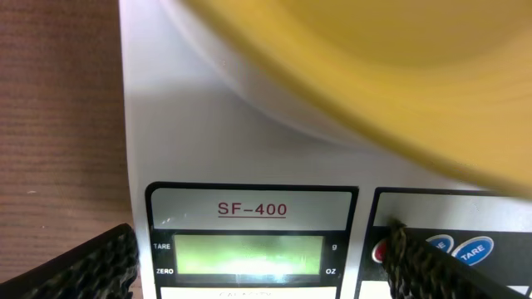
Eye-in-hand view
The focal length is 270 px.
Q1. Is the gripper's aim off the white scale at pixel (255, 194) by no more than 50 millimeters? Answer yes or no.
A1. yes

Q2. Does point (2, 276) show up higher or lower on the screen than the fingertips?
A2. lower

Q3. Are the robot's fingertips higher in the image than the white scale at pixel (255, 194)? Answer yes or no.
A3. no

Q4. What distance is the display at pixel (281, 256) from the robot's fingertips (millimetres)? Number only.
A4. 7

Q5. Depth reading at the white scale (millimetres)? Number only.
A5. 86

